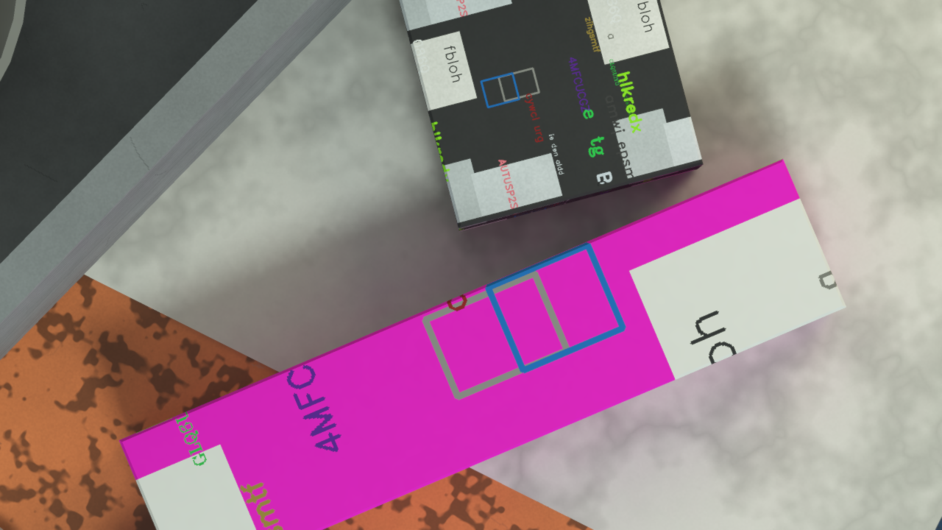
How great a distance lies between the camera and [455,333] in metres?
1.002

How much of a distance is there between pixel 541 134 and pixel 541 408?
7.9cm

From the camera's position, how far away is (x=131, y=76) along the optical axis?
3.403 ft

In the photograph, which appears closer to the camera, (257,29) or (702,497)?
(257,29)

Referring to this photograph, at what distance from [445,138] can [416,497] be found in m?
0.109

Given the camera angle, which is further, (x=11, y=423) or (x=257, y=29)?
(x=11, y=423)

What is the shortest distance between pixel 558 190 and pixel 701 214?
1.66 inches

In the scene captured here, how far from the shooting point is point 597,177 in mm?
1011

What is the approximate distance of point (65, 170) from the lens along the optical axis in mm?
1037

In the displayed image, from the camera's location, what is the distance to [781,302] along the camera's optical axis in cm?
100.2

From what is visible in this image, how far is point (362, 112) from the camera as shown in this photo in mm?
1040

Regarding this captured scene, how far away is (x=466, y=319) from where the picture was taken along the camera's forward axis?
1002 millimetres

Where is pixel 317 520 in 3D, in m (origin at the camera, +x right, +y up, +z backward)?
(-0.044, -0.073, -1.001)

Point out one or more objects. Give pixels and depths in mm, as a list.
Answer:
- box [494,366]: 1002 mm

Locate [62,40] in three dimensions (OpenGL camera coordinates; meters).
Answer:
(-0.121, 0.066, -1.038)

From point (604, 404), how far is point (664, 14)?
0.402 feet

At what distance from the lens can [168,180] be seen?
102.3 centimetres

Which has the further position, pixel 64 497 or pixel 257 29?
pixel 64 497
